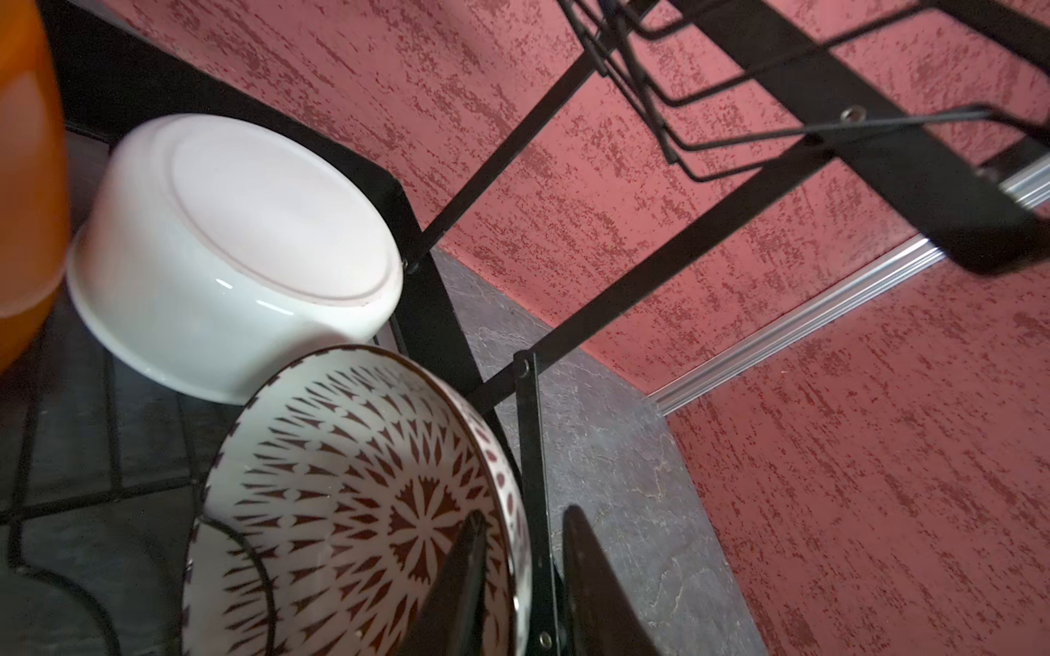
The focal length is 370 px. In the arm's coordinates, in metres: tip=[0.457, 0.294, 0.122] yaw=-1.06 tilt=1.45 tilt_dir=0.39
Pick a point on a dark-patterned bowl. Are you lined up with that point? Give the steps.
Dark-patterned bowl: pixel (351, 487)
Where the gripper would land if lowered vertically: (375, 606)
Offset right in the picture ≈ -0.023 m
Offset up in the picture ≈ 0.029 m
Picture right, in the arm's axes = (cos(yaw), sin(yaw)) = (cos(-1.06), sin(-1.06)) = (0.489, -0.872)
Picture up, in the arm's axes = (-sin(yaw), cos(yaw)) = (0.872, 0.489)
Move = offset right × picture right + offset up × picture up = -0.023 × (0.489, -0.872) + 0.029 × (0.872, 0.489) = (0.014, 0.034) m
New position = tip + move = (0.457, 0.294) + (0.014, 0.034) = (0.471, 0.328) m
Distance to move = √(0.014² + 0.034²) = 0.037 m
Lined up (within 0.02 m)? 0.037 ≥ 0.02, so no
